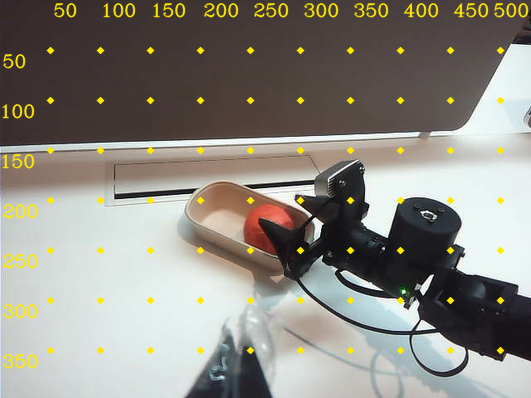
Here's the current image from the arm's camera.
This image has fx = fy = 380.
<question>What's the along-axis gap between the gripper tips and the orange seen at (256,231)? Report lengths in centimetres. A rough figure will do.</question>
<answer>roughly 37 centimetres</answer>
